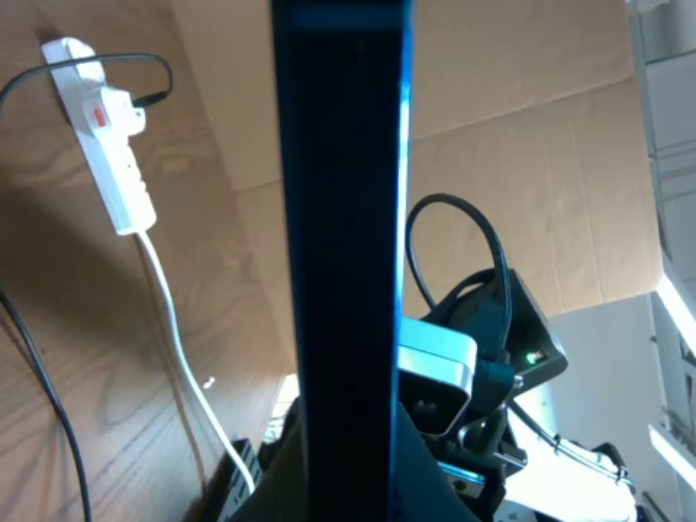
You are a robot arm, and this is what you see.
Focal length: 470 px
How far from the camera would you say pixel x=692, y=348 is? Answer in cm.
308.7

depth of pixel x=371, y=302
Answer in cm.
5.1

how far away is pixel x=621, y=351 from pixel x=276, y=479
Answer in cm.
407.5

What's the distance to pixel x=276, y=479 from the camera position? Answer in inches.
2.5

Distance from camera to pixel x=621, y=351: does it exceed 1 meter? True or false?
true

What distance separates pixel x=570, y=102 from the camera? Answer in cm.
85.6

